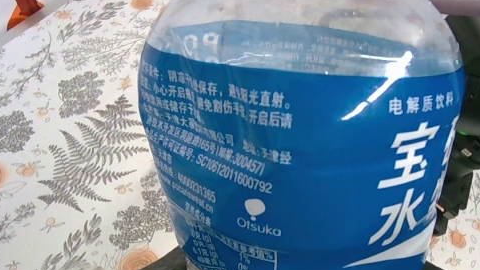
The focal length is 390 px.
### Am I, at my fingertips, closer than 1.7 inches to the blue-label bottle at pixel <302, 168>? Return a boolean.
false

